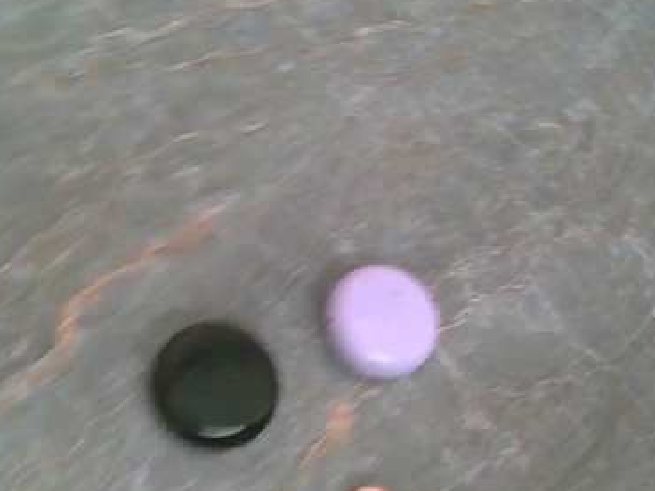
From the camera's viewpoint, is the point at x=581, y=111 closer in than the point at x=226, y=337?
no
Range to the point at x=438, y=136 in centimetres?
37.1 cm
Camera-to-point at x=317, y=376 range in centimetres?
28.9 cm
does the point at x=559, y=228 exceed 70 cm in distance from the camera
no
How far off is the point at x=169, y=239 from whoever took this picture in centimetres?
29.3 cm
Let me know the depth of the point at x=470, y=376. (in centimetres)
31.5 cm
